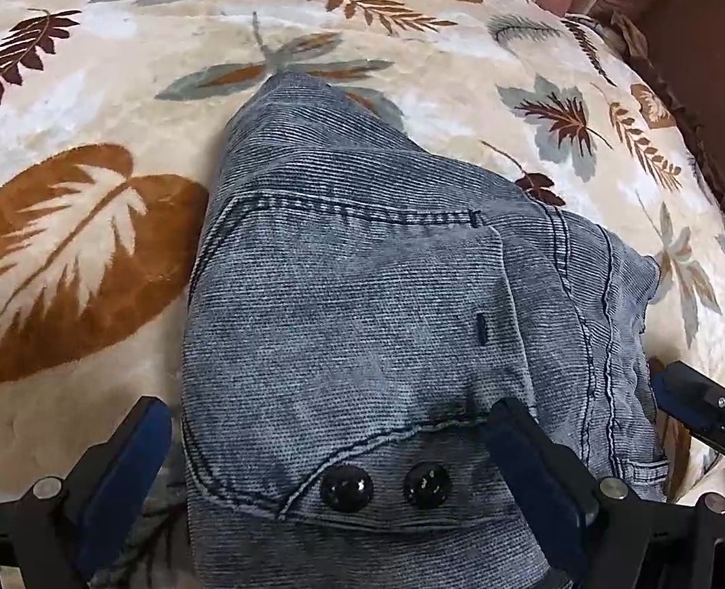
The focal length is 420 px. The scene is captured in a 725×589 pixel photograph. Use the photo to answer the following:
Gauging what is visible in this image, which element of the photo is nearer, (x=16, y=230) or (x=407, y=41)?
(x=16, y=230)

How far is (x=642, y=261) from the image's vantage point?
20.9cm

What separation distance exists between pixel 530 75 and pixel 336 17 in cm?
21.2

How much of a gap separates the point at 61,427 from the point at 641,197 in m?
0.478

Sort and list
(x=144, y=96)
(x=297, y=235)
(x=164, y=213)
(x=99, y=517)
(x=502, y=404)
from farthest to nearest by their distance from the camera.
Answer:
1. (x=144, y=96)
2. (x=164, y=213)
3. (x=297, y=235)
4. (x=502, y=404)
5. (x=99, y=517)

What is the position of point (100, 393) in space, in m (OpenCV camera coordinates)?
(-0.095, 0.037, 0.127)

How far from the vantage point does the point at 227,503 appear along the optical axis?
4.20 inches

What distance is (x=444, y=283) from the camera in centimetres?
14.0

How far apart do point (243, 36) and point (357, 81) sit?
91 mm

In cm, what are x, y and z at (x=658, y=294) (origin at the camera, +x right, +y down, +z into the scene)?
(24.7, 0.1, 28.2)

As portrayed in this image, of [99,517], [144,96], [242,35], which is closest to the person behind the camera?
[99,517]

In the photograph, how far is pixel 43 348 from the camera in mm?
124

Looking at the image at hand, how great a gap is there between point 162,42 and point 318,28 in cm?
12.6

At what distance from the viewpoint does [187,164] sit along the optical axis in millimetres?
189

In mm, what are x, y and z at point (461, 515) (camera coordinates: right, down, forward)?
(31, 67, 111)

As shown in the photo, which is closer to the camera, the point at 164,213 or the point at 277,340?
the point at 277,340

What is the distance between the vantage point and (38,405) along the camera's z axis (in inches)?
4.52

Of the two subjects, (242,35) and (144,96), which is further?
(242,35)

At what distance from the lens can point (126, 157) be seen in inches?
6.99

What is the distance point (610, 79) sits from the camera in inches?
19.48

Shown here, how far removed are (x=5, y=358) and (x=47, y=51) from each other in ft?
0.722

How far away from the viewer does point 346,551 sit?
0.342 ft

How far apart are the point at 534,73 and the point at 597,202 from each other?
173mm
